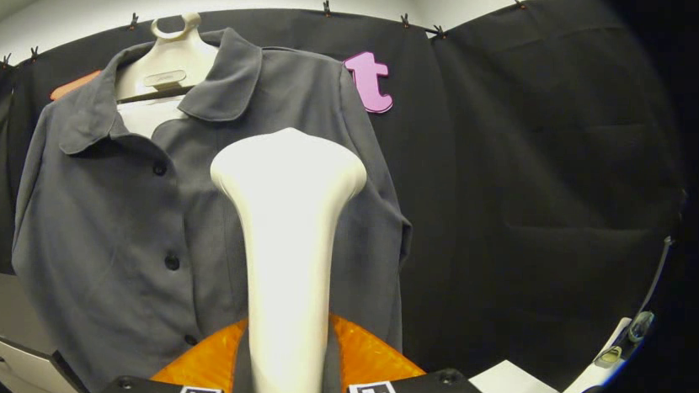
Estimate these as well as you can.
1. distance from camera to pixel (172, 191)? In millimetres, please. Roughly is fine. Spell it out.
One hundred ninety-nine millimetres.
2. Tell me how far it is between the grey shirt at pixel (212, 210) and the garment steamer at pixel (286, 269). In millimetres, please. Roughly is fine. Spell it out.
One hundred forty-one millimetres.
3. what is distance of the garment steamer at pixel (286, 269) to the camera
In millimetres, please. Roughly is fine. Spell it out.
One hundred eleven millimetres.
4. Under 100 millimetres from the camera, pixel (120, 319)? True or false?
False.
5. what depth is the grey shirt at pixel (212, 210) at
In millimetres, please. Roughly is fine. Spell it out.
Two hundred fifteen millimetres.
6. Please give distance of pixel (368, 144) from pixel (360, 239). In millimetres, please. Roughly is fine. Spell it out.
One hundred three millimetres.
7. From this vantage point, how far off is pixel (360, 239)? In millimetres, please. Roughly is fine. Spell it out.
Two hundred forty-four millimetres.
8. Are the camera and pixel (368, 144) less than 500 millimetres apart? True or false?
True.
